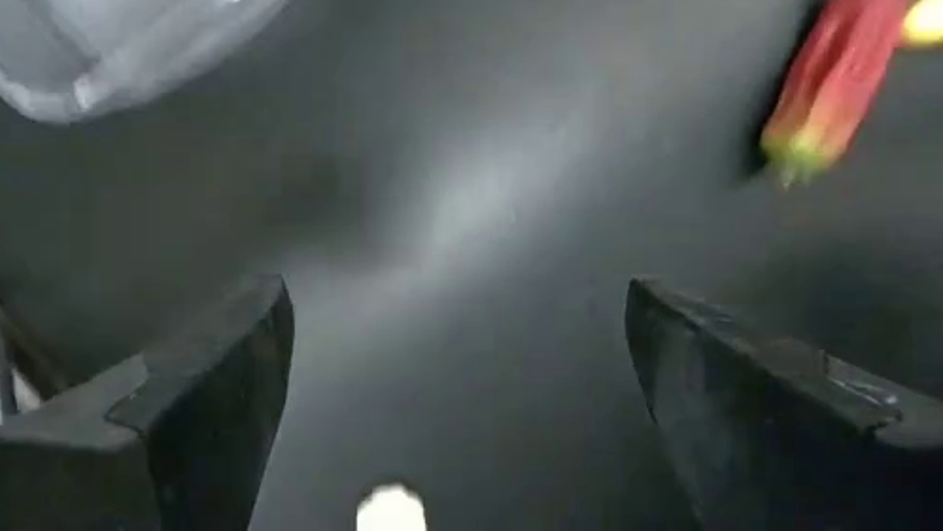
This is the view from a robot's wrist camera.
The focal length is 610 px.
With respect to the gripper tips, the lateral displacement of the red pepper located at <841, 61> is 22.9 cm to the right.
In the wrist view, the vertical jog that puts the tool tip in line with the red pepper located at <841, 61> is 1.2 cm up.
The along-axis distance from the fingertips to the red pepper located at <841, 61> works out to 24.5 cm.
